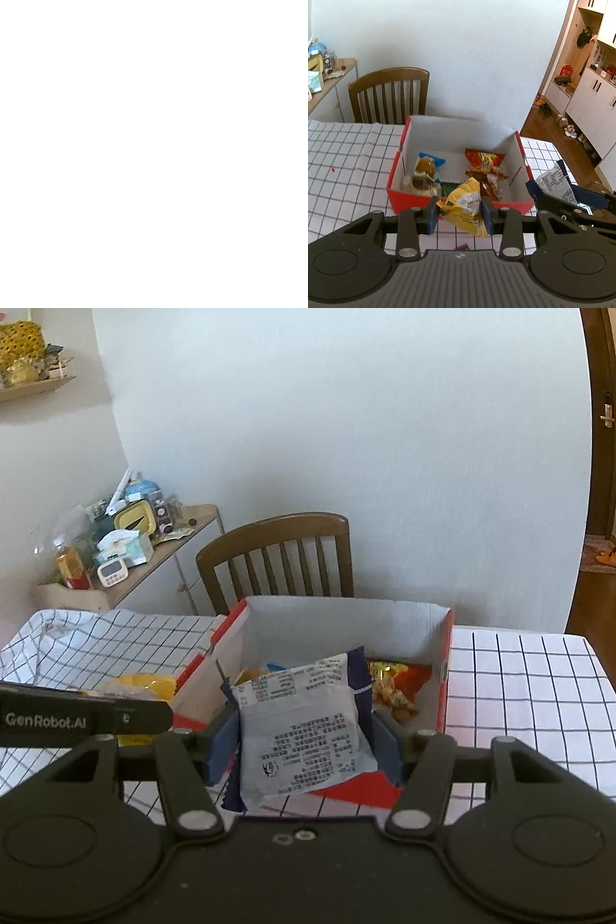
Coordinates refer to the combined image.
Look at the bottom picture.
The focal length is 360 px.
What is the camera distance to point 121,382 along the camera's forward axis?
1012 millimetres

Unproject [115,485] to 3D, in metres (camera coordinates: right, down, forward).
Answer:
(-0.716, -0.498, 1.158)

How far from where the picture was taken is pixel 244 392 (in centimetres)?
98.5

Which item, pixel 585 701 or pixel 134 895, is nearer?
pixel 134 895

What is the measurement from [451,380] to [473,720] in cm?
93.2

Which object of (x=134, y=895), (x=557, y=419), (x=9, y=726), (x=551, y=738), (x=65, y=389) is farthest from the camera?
(x=65, y=389)

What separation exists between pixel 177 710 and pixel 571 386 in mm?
1253

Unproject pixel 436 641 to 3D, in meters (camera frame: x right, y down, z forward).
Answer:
(0.160, 0.030, 0.430)

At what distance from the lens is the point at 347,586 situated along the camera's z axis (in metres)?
1.131

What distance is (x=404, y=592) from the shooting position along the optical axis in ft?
4.151

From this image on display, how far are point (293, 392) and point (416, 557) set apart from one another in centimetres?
66.7

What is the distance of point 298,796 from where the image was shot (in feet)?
1.155

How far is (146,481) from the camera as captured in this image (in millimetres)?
1177

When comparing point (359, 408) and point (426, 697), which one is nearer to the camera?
point (426, 697)

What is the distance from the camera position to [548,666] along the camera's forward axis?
16.86 inches

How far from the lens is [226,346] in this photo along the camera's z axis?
0.898 m

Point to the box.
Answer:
(439, 689)

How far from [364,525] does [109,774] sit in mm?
1169
